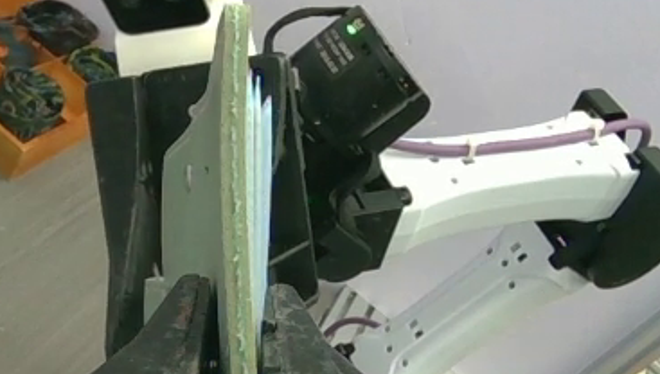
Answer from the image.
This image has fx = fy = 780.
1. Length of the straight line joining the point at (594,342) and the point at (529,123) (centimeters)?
28.1 centimeters
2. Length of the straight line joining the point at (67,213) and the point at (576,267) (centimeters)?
51.5 centimeters
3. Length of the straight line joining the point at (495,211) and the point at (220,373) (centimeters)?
40.6 centimeters
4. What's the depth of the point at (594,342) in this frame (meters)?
0.960 meters
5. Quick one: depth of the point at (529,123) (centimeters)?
89.2 centimeters
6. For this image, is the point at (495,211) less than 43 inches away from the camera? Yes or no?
yes
